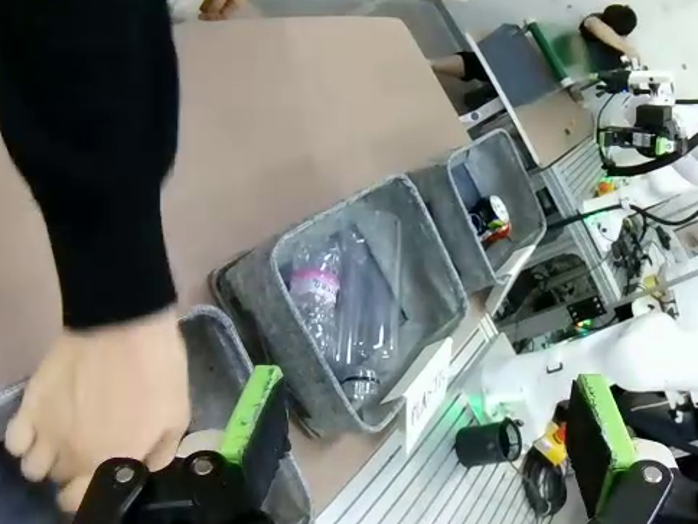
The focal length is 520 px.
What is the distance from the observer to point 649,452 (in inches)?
3.76

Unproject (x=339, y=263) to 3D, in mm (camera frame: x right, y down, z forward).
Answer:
(-12, 2, 677)

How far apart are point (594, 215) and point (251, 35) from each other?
1539mm

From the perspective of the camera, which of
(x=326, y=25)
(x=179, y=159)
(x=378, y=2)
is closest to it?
(x=179, y=159)

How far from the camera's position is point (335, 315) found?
63.9 centimetres

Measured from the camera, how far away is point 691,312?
1775 millimetres

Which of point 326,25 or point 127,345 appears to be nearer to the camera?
point 127,345

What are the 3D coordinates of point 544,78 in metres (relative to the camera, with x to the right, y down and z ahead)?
(0.709, -0.675, 1.743)

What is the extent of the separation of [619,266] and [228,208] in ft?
5.92

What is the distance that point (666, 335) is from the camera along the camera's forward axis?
73.1cm

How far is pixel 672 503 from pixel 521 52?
6.232 ft

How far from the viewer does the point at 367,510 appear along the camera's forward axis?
28.31 inches

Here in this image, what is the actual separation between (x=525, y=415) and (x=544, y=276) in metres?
1.54

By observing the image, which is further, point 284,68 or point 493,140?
point 493,140

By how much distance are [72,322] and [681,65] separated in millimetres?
3572

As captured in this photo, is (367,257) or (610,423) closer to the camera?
(610,423)

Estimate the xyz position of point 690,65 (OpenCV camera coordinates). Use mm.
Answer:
(2162, -1264, 2673)

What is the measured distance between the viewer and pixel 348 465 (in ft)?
1.92

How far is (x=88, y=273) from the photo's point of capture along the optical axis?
10.17 inches

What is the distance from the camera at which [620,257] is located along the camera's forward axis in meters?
1.96

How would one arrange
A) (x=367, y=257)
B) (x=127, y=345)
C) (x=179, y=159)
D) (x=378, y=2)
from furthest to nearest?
(x=378, y=2), (x=367, y=257), (x=179, y=159), (x=127, y=345)

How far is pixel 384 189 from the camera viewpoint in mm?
699

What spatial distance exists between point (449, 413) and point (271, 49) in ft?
2.28
